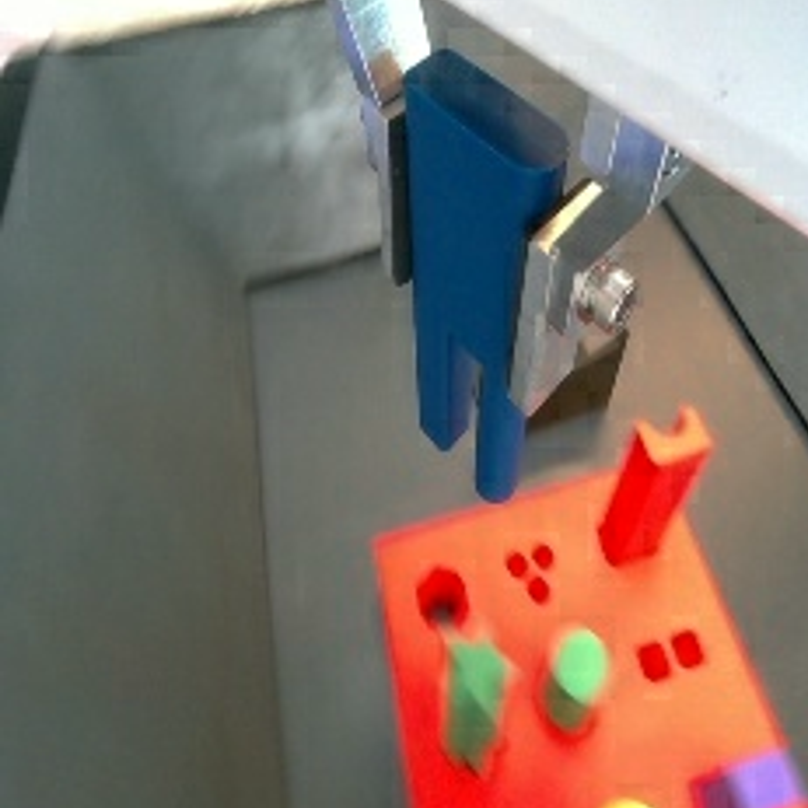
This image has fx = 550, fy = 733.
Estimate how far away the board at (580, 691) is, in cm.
36.1
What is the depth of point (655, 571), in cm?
39.2
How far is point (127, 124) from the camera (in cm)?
55.6
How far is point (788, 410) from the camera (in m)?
0.52
